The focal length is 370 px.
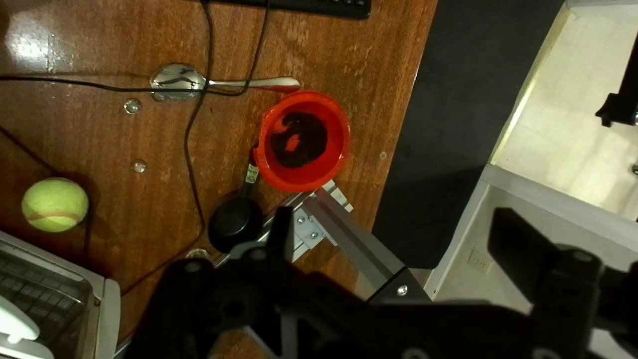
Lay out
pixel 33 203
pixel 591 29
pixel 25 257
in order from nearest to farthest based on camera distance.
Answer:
1. pixel 33 203
2. pixel 25 257
3. pixel 591 29

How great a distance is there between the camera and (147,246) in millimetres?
530

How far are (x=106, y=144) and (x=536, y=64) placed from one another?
6.621ft

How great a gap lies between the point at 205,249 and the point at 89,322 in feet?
0.581

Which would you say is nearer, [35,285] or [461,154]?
[35,285]

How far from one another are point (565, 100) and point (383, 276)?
1751mm

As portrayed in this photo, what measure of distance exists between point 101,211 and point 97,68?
0.608ft

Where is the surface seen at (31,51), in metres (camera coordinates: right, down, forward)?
(-0.312, -0.140, 0.394)

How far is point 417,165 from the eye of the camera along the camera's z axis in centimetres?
174.9

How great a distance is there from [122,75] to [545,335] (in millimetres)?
486

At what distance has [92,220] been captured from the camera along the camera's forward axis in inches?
19.10

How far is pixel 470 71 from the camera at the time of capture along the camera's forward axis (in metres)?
1.658

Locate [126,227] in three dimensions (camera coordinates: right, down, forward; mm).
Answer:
(-271, 65, 508)

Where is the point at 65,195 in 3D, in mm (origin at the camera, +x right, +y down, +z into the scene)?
(-299, 17, 427)

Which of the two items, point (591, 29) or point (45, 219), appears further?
point (591, 29)

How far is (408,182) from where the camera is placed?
1.756 meters

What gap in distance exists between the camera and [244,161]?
0.543m

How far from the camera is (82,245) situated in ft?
1.616

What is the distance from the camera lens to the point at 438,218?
6.344 ft

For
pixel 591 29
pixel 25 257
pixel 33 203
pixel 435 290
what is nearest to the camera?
pixel 33 203

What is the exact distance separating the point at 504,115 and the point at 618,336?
1.977 metres

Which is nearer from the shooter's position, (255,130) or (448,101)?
(255,130)

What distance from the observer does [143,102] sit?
0.457m
